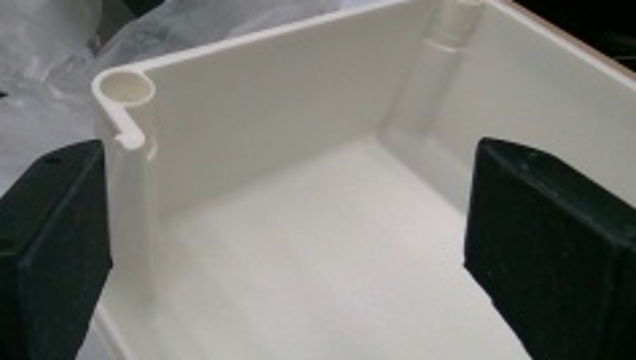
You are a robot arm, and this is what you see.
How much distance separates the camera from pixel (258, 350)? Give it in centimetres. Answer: About 21.3 cm.
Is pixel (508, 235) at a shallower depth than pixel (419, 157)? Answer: Yes.
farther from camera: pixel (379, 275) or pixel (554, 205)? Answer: Pixel (379, 275).
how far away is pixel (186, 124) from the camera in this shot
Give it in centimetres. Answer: About 20.9 cm.
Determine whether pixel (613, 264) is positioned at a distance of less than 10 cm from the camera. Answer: Yes.
